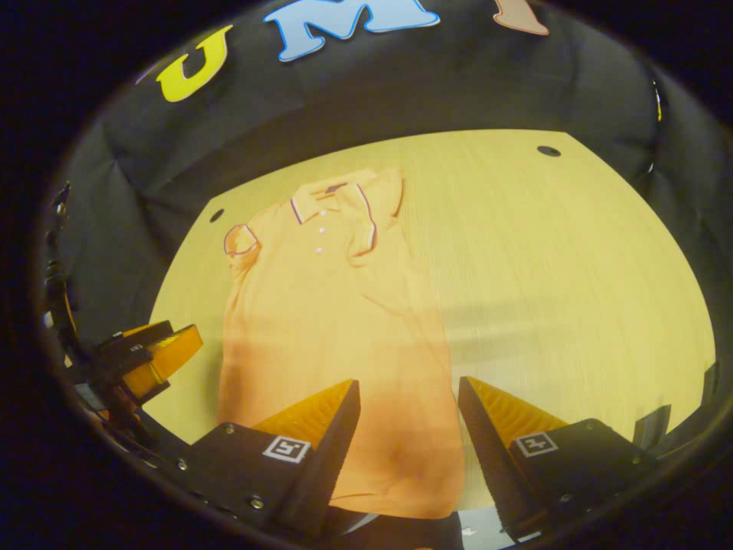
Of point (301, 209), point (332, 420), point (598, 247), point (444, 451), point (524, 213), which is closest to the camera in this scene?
point (332, 420)

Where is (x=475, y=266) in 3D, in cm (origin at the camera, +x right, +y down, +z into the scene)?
(12.7, -1.2, 26.7)

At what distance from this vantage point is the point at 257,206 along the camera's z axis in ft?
1.766

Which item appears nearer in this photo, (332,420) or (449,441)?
(332,420)

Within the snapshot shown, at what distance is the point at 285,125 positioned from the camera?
1.662ft

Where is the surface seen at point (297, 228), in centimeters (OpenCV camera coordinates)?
(-12.4, -9.3, 41.4)

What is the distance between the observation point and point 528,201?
29.8 centimetres

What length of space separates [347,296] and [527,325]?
0.207 m

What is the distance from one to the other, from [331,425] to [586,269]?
12.47 inches

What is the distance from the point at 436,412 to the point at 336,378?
10.8cm

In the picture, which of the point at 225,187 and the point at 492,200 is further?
the point at 225,187

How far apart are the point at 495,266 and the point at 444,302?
8.1cm

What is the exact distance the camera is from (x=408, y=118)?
19.21 inches

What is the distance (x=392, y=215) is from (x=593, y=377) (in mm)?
358

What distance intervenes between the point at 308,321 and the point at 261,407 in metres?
0.138

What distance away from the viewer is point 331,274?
0.322m

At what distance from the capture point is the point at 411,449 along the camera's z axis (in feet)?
0.552

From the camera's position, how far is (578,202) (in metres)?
0.264

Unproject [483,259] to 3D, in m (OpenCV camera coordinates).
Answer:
(0.140, -0.022, 0.268)

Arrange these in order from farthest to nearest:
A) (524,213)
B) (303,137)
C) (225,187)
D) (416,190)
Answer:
1. (225,187)
2. (303,137)
3. (416,190)
4. (524,213)

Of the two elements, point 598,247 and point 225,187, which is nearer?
point 598,247

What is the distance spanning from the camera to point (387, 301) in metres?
0.271

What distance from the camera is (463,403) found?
0.409ft
